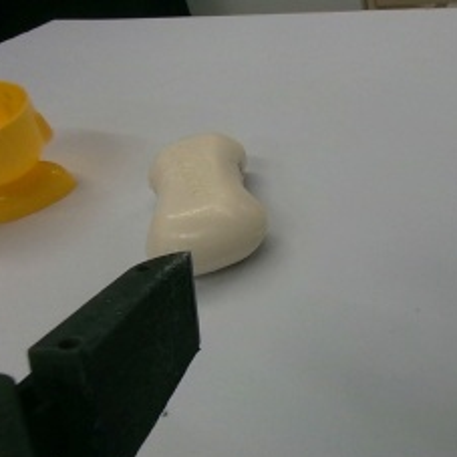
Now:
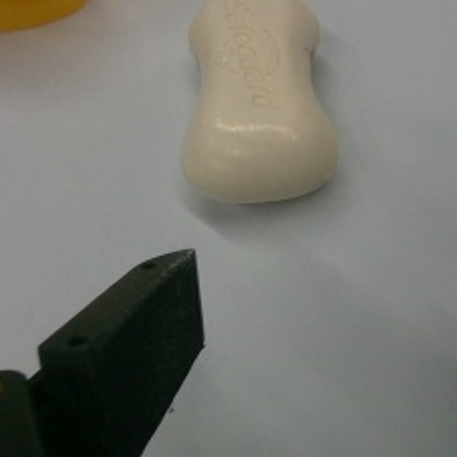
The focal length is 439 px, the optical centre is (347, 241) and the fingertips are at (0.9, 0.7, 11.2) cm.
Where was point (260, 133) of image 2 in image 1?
[200, 213]
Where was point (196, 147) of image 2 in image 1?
[155, 236]
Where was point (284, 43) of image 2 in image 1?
[214, 158]
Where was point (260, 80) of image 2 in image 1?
[198, 182]
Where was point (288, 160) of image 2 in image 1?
[225, 227]
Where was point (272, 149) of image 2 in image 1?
[211, 222]
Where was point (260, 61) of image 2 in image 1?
[197, 172]
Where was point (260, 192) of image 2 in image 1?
[208, 257]
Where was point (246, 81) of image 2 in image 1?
[187, 185]
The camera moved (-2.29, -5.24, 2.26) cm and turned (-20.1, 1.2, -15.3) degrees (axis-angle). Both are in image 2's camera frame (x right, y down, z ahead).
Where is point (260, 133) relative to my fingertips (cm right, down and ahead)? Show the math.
Same point in image 1: (200, 213)
Lens distortion: small
Corrected for the turn = (200, 213) rotated by (20.1, -1.2, 15.3) degrees = (209, 3)
Parallax in y = 3 - 133 = -130 px
Pixels from centre = 3 - 241 = -238 px
Depth = (focal length * move down - pixels from centre * move ahead) / parallax = (439 * (-5.24) - (-238) * 2.26) / (-130) = (-2300.36 - (-537.88)) / (-130) = -1762.48 / (-130) = 13.6 cm
Right of the camera = (x - centre x) * depth / focal length = (260 - 347) * 13.6 / 439 = -2.7 cm
Down from the camera = (y - centre y) * depth / focal length = (133 - 241) * 13.6 / 439 = -3.3 cm
Offset = (right, down, depth) - fingertips = (-2.7, -3.3, 13.6) - (0.9, 0.7, 11.2) = (-3.6, -4.0, 2.4) cm
Would closing now pinch that exact spot? no
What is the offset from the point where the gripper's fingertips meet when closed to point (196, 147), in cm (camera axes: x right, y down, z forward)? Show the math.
Same point in image 1: (155, 236)
Lens distortion: small
Corrected for the turn = (155, 236) rotated by (20.1, -1.2, 15.3) degrees = (157, 16)
Parallax in y = 16 - 147 = -131 px
Pixels from centre = 16 - 241 = -225 px
Depth = (focal length * move down - pixels from centre * move ahead) / parallax = (439 * (-5.24) - (-225) * 2.26) / (-131) = (-2300.36 - (-508.5)) / (-131) = -1791.86 / (-131) = 13.7 cm
Right of the camera = (x - centre x) * depth / focal length = (196 - 347) * 13.7 / 439 = -4.7 cm
Down from the camera = (y - centre y) * depth / focal length = (147 - 241) * 13.7 / 439 = -2.9 cm
Offset = (right, down, depth) - fingertips = (-4.7, -2.9, 13.7) - (0.9, 0.7, 11.2) = (-5.6, -3.6, 2.5) cm
Would closing now pinch that exact spot? no
